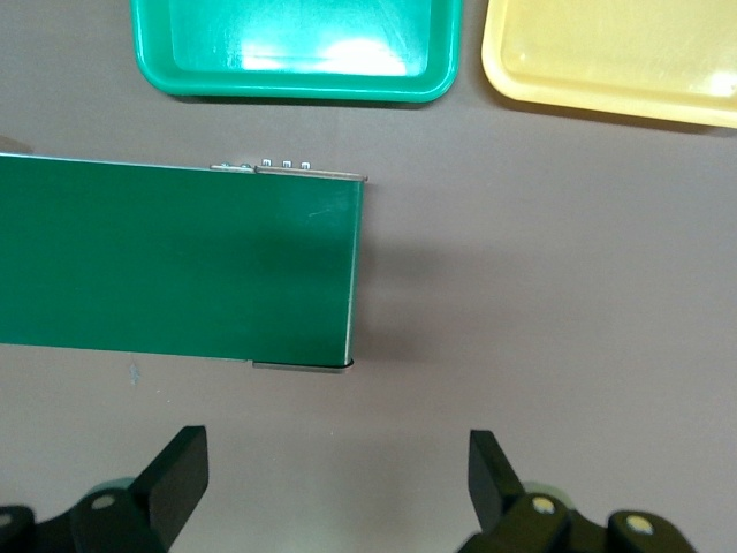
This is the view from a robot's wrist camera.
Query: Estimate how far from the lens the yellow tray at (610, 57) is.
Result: 36.9 centimeters from the camera.
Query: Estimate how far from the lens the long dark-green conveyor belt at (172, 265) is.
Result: 34.1 centimeters from the camera.
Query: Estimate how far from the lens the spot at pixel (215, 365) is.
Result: 44.1 centimeters from the camera.
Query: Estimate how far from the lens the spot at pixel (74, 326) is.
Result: 35.1 centimeters from the camera.
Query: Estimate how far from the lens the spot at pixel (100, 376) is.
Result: 44.2 centimeters from the camera.
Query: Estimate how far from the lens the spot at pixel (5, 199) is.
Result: 32.6 centimeters from the camera.
